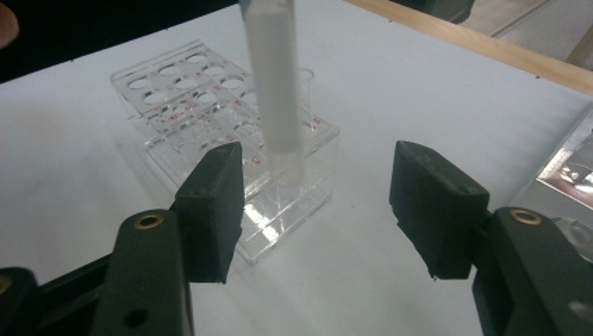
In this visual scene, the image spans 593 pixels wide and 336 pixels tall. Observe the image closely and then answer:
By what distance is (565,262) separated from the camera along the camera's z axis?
0.056 m

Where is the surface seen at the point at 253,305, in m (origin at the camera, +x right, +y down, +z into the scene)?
(-0.026, 0.085, 0.186)

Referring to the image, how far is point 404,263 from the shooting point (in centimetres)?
20.3

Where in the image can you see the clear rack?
[231, 132]

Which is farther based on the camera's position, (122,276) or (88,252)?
(88,252)

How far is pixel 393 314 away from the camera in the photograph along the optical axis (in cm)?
18.2

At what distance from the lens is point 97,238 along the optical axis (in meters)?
0.216

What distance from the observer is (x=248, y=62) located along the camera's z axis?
36.5 cm

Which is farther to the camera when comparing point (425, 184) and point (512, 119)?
point (512, 119)

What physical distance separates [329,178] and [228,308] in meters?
0.122

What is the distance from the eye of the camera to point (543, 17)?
2.040 metres

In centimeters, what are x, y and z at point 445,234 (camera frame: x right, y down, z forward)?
(3.8, 1.7, 7.7)

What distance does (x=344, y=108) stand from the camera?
30.8 cm

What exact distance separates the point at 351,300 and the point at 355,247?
0.119ft

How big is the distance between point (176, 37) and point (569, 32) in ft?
8.130

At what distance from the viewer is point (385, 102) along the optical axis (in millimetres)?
314

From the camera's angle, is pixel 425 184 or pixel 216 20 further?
pixel 216 20
